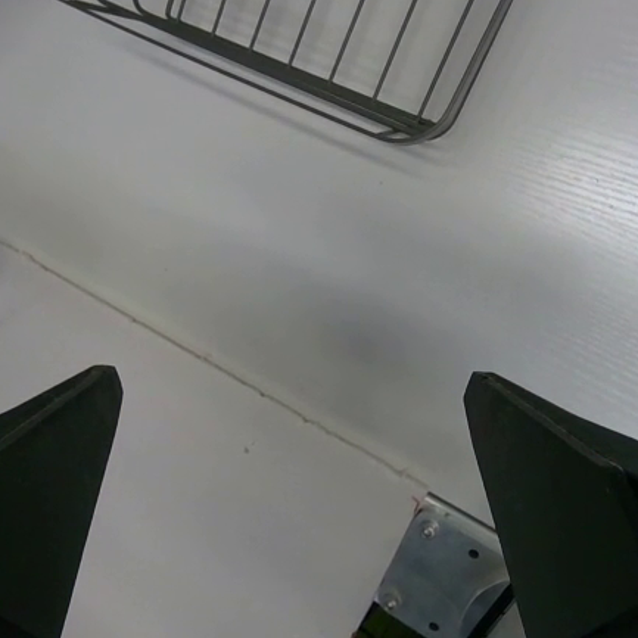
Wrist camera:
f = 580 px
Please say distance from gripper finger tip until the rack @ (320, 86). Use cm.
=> The rack @ (320, 86) is 26.3 centimetres away.
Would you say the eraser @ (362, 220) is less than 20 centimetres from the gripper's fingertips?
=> This photo doesn't show any eraser.
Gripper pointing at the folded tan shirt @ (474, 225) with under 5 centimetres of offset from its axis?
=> I can't tell, because I don't see any folded tan shirt.
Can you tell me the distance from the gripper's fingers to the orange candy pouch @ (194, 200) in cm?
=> I'd need a view that shows the orange candy pouch, and this one doesn't.
